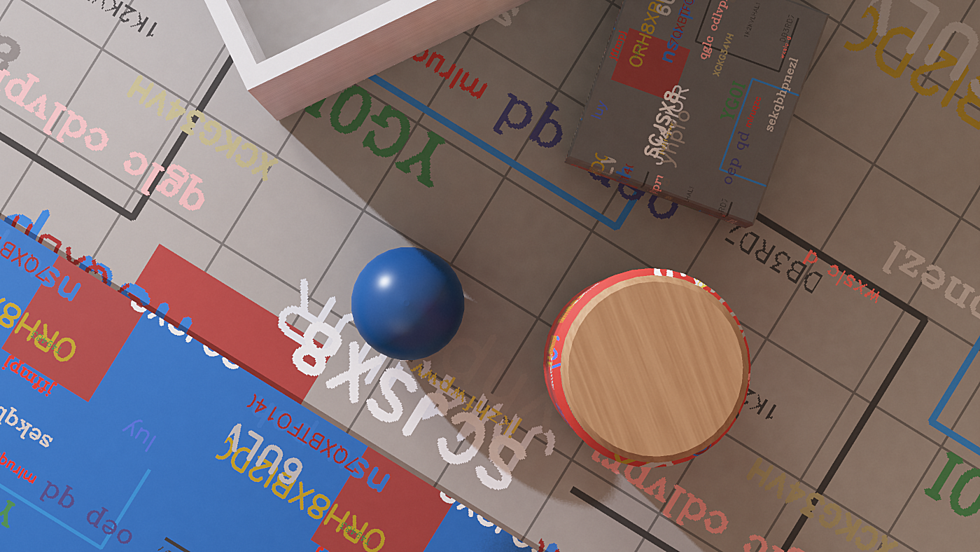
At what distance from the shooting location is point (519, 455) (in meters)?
0.93

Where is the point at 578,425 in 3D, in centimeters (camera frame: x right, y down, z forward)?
(2.8, 4.7, 81.3)

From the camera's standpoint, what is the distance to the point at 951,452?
93.0 centimetres

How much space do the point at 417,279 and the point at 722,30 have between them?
137 mm

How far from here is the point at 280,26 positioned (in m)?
0.93

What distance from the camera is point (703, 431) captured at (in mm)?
795

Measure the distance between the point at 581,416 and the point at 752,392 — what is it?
0.15m

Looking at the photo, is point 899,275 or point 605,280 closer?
point 605,280

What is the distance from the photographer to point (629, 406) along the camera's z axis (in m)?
0.80

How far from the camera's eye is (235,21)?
811 millimetres

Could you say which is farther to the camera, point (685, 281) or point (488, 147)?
point (488, 147)

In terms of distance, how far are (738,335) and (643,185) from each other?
12.0 centimetres

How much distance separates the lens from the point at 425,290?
892 mm

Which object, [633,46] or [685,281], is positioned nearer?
[685,281]

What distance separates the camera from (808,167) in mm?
932

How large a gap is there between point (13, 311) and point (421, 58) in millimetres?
684

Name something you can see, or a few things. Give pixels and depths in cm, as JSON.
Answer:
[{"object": "ball", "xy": [407, 303], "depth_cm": 89.0}]

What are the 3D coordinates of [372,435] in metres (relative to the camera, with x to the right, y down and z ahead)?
(-0.042, 0.057, 0.929)
